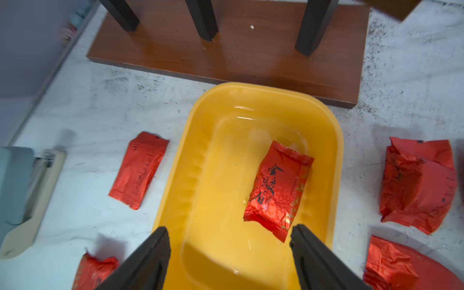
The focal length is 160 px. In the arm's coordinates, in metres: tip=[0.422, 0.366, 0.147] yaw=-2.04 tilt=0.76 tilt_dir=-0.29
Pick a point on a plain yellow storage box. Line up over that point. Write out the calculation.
Plain yellow storage box: pixel (226, 254)
Spot straight below the gripper: (244, 213)
Error right in the image ≈ -0.026 m
Error up in the image ≈ -0.048 m
Image right, in the arm's axes = (cos(yaw), sin(yaw)) = (cos(-2.04), sin(-2.04)) = (-0.452, -0.892)
Image up, in the arm's axes = (-sin(yaw), cos(yaw)) = (0.892, -0.452)
Move = error right · image right + error up · image up = -0.026 · (-0.452, -0.892) + (-0.048) · (0.892, -0.452) = (-0.031, 0.045) m
New position = tip + move = (0.422, 0.366) + (-0.031, 0.045) = (0.391, 0.411) m
Length of the move = √((-0.031)² + 0.045²) = 0.055 m
Already lined up (within 0.02 m)? 0.055 ≥ 0.02, so no
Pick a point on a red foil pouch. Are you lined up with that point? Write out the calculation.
Red foil pouch: pixel (419, 183)
Spot straight below the gripper: (244, 213)
Error right in the image ≈ 0.179 m
Error up in the image ≈ 0.031 m
Image right, in the arm's axes = (cos(yaw), sin(yaw)) = (cos(-2.04), sin(-2.04)) = (-0.452, -0.892)
Image up, in the arm's axes = (-sin(yaw), cos(yaw)) = (0.892, -0.452)
Move = error right · image right + error up · image up = 0.179 · (-0.452, -0.892) + 0.031 · (0.892, -0.452) = (-0.053, -0.174) m
New position = tip + move = (0.422, 0.366) + (-0.053, -0.174) = (0.369, 0.192) m
Length of the move = √((-0.053)² + (-0.174)²) = 0.182 m
Lined up (within 0.02 m)? 0.182 ≥ 0.02, so no
